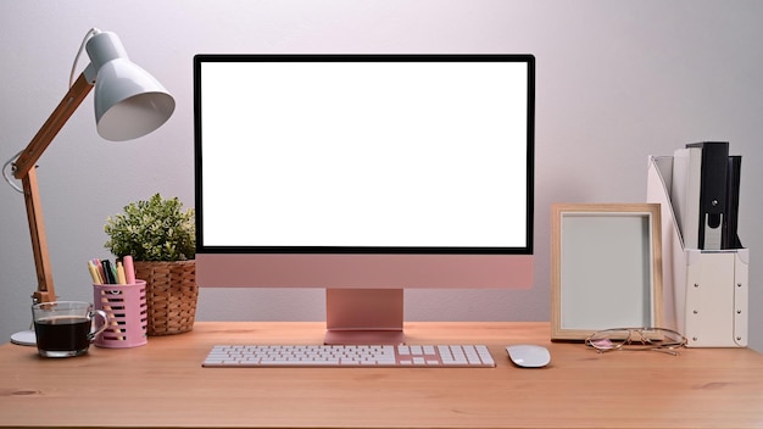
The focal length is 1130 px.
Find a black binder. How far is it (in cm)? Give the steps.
Location: (713, 194)
Opposite edges: (712, 249), (713, 141)
Apparent size = sqrt((713 - 712)^2 + (249 - 141)^2) = 108 px
Real size ≈ 16.5 cm
Depth = focal length * real size / apparent size = 1130 * 16.5 / 108 = 172.6 cm
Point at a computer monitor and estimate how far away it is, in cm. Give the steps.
Location: (365, 177)
Opposite edges: (196, 177), (533, 179)
Apparent size = sqrt((533 - 196)^2 + (179 - 177)^2) = 337 px
Real size ≈ 51.6 cm
Depth = focal length * real size / apparent size = 1130 * 51.6 / 337 = 173.0 cm
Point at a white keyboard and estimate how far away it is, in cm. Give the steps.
Location: (351, 355)
Opposite edges: (207, 355), (493, 360)
Apparent size = sqrt((493 - 207)^2 + (360 - 355)^2) = 286 px
Real size ≈ 41.5 cm
Depth = focal length * real size / apparent size = 1130 * 41.5 / 286 = 164.0 cm
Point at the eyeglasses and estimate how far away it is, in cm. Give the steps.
Location: (636, 340)
Opposite edges: (585, 339), (685, 340)
Apparent size = sqrt((685 - 585)^2 + (340 - 339)^2) = 100 px
Real size ≈ 15.5 cm
Depth = focal length * real size / apparent size = 1130 * 15.5 / 100 = 175.2 cm
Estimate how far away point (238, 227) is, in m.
1.74
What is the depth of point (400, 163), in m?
1.74
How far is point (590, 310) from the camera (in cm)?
178.6
